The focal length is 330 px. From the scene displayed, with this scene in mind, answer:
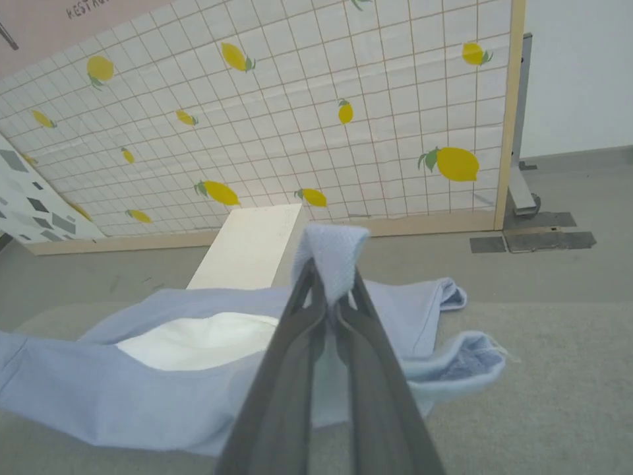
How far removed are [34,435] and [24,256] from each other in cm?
146.0

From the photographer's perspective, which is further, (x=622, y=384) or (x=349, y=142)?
(x=349, y=142)

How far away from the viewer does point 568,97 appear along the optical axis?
0.644 metres

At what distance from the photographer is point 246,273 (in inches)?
26.57

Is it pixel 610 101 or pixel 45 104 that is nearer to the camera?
pixel 610 101

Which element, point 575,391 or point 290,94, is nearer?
point 575,391

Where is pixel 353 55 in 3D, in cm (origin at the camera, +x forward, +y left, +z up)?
(52.2, -6.1, 29.4)

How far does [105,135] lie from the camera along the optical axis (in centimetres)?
76.0

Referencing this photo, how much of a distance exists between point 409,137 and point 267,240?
363mm

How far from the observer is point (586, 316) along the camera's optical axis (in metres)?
0.233

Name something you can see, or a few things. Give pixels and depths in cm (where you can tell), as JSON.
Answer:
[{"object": "garment", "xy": [93, 389]}, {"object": "white box", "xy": [253, 247], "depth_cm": 72.3}]

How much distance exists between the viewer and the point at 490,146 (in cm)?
57.5

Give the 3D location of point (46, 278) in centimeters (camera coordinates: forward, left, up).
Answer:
(119.2, 100.4, -15.2)

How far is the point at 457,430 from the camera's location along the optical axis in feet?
0.663

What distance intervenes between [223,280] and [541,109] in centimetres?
76.1

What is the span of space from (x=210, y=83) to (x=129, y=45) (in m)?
0.160

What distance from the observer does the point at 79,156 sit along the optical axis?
2.735ft

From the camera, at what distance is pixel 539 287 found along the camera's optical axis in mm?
579
